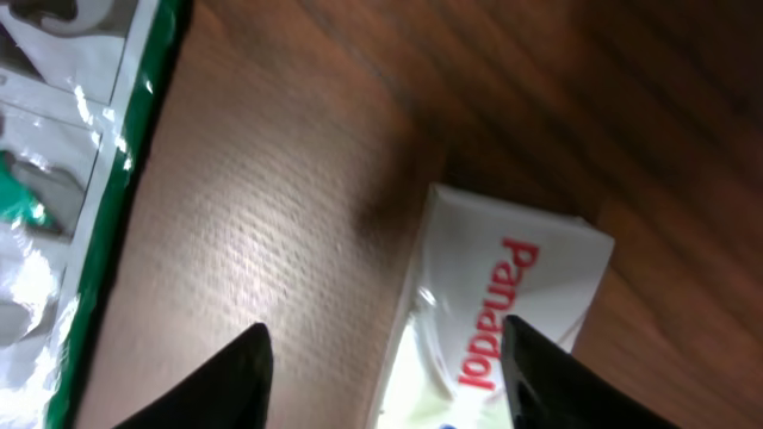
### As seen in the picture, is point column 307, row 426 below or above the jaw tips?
Below.

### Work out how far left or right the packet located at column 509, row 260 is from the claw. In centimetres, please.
Right by 3.9 centimetres.

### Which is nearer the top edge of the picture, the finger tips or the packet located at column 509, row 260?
The packet located at column 509, row 260.

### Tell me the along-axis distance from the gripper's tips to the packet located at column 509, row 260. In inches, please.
~1.1 inches.

